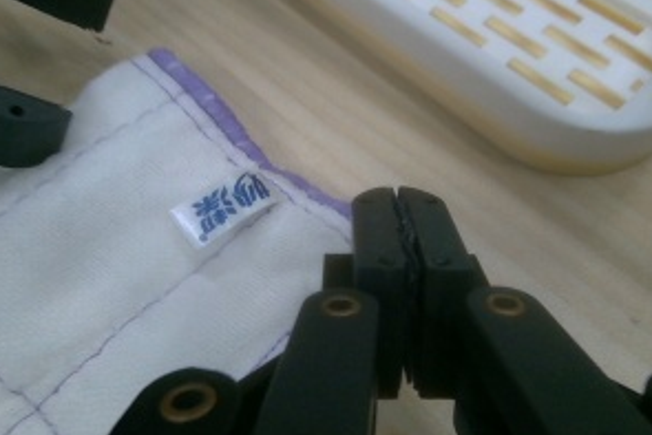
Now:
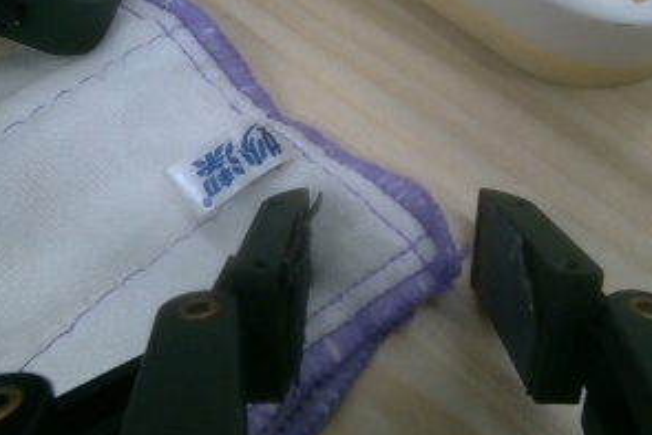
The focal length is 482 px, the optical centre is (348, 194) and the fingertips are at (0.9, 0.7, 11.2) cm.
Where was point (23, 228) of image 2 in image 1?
[58, 269]
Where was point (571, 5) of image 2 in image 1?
[548, 113]
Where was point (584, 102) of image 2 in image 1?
[567, 189]
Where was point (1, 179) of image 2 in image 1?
[36, 230]
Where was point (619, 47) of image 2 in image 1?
[594, 147]
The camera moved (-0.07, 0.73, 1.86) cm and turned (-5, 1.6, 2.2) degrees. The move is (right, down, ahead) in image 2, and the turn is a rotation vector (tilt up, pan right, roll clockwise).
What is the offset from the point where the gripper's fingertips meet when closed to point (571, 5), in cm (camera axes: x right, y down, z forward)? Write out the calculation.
Same point in image 1: (548, 113)
Lens distortion: small
Without the rotation = (548, 113) rotated by (5, -1.6, -2.2) degrees = (532, 63)
Disparity in y = 63 - 5 = 58 px
Pixels from centre = 63 - 194 = -131 px
Depth = (focal length · move down - pixels from centre · move ahead) / disparity = (482 · 0.73 - (-131) · 1.86) / 58 = (351.86 - (-243.66)) / 58 = 595.52 / 58 = 10.3 cm
Right of the camera = (x - centre x) · depth / focal length = (571 - 348) · 10.3 / 482 = 4.8 cm
Down from the camera = (y - centre y) · depth / focal length = (5 - 194) · 10.3 / 482 = -4.0 cm
From the fingertips = (right, down, depth) - fingertips = (4.8, -4.0, 10.3) - (0.9, 0.7, 11.2) = (3.9, -4.7, -0.9) cm
Between the fingers? no
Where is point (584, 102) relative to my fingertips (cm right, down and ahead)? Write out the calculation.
Same point in image 1: (567, 189)
Lens distortion: small
Without the rotation = (567, 189) rotated by (5, -1.6, -2.2) degrees = (551, 139)
Disparity in y = 139 - 102 = 37 px
Pixels from centre = 139 - 194 = -55 px
Depth = (focal length · move down - pixels from centre · move ahead) / disparity = (482 · 0.73 - (-55) · 1.86) / 37 = (351.86 - (-102.3)) / 37 = 454.16 / 37 = 12.3 cm
Right of the camera = (x - centre x) · depth / focal length = (584 - 348) · 12.3 / 482 = 6.0 cm
Down from the camera = (y - centre y) · depth / focal length = (102 - 194) · 12.3 / 482 = -2.3 cm
From the fingertips = (right, down, depth) - fingertips = (6.0, -2.3, 12.3) - (0.9, 0.7, 11.2) = (5.1, -3.0, 1.1) cm
Between the fingers? no
